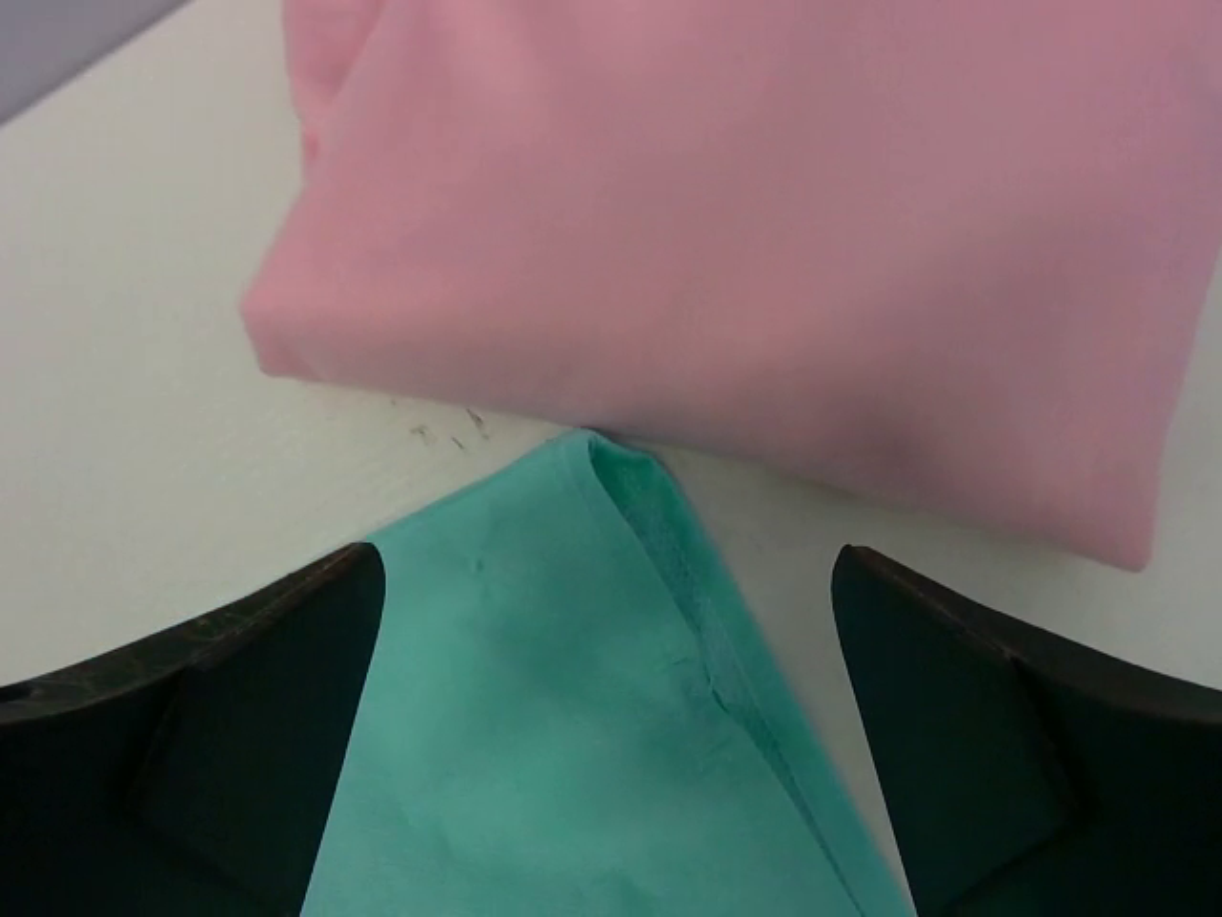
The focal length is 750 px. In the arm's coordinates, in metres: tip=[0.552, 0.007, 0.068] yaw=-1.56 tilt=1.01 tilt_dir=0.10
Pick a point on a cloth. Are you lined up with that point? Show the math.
Cloth: pixel (884, 249)
Where the gripper would land if it went straight down: (623, 552)
Error right in the picture ≈ 0.065 m
Error up in the picture ≈ 0.072 m
Picture right, in the arm's axes = (cos(yaw), sin(yaw)) = (cos(-1.56), sin(-1.56)) = (0.011, -1.000)
Picture up, in the arm's axes = (-sin(yaw), cos(yaw)) = (1.000, 0.011)
Move = error right × picture right + error up × picture up = 0.065 × (0.011, -1.000) + 0.072 × (1.000, 0.011) = (0.073, -0.064) m
New position = tip + move = (0.552, 0.007) + (0.073, -0.064) = (0.625, -0.057) m
Distance to move = √(0.073² + (-0.064)²) = 0.097 m
Lined up (within 0.02 m)? 0.097 ≥ 0.02, so no
